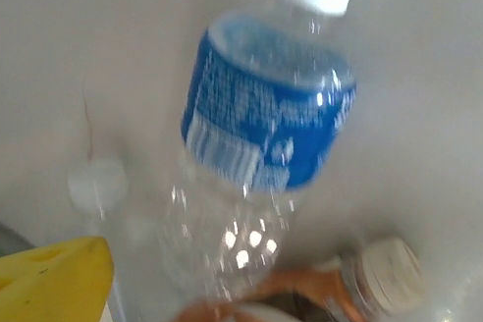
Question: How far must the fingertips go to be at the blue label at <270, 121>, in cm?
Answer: 4.8

